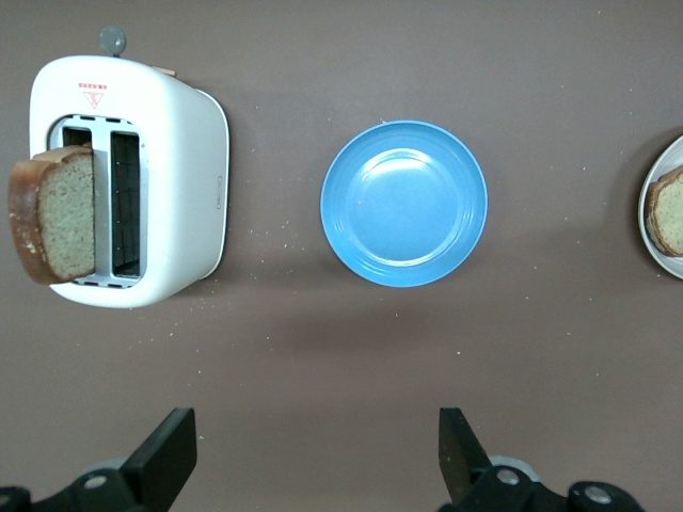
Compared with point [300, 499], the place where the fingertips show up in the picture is higher.
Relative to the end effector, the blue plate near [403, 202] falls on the right.
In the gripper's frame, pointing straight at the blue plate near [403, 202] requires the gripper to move up.
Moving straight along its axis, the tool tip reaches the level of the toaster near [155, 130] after 0.199m.
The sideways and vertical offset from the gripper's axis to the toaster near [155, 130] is 0.151m left and 0.156m up.
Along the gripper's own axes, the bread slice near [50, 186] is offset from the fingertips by 0.210m left, 0.105m up and 0.151m forward.
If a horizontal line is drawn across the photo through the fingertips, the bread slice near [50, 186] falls above it.
